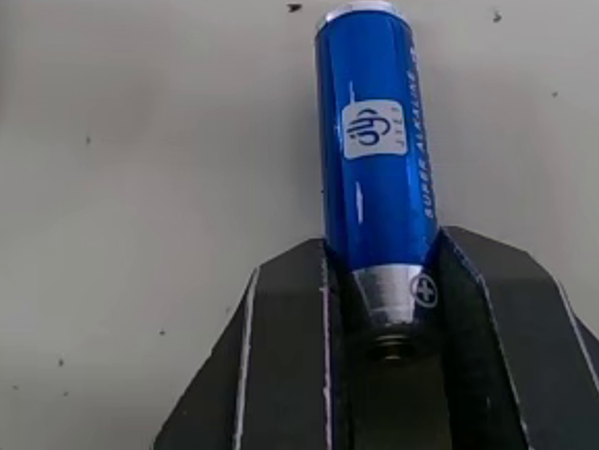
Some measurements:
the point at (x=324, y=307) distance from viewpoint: 78 mm
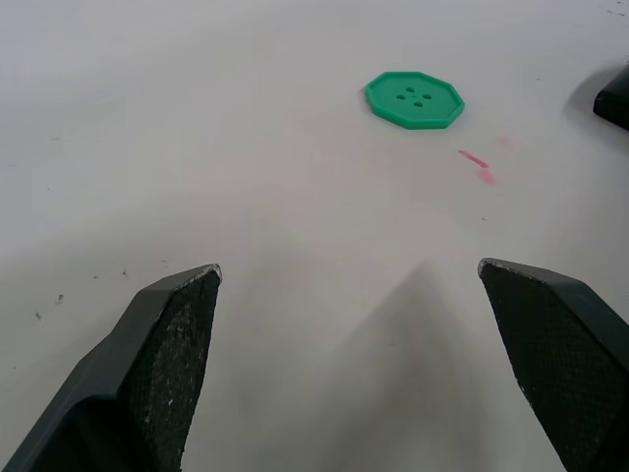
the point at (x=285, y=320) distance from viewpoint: 113 mm
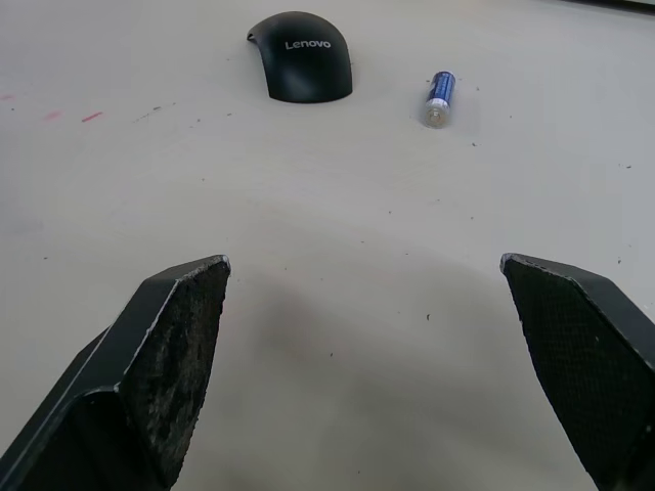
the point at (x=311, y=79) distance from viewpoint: 218 mm
